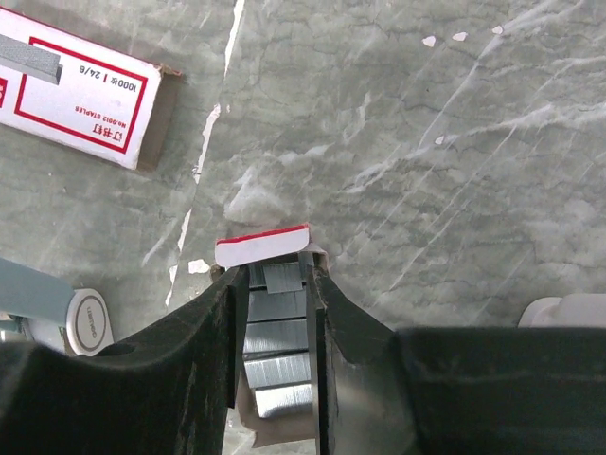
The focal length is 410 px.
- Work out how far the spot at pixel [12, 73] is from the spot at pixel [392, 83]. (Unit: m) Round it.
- Around 0.13 m.
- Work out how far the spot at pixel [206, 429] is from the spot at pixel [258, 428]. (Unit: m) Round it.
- Around 0.09 m.
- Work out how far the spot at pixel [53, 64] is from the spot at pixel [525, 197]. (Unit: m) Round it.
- Around 0.18 m.
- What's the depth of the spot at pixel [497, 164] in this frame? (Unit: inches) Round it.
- Around 6 in.
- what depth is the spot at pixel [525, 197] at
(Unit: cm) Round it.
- Around 16 cm.
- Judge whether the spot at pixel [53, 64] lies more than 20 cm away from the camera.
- No.
